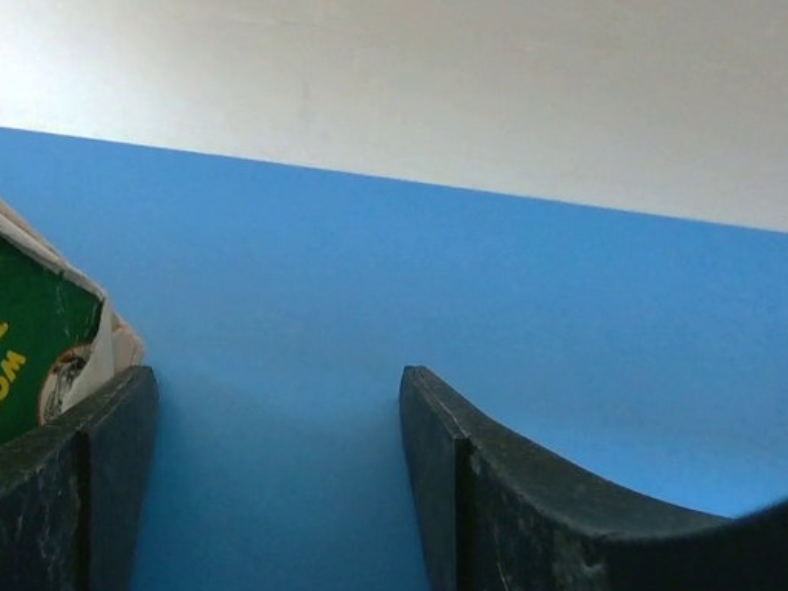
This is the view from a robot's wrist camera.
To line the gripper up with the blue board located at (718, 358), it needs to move 10.2 centimetres to the right.
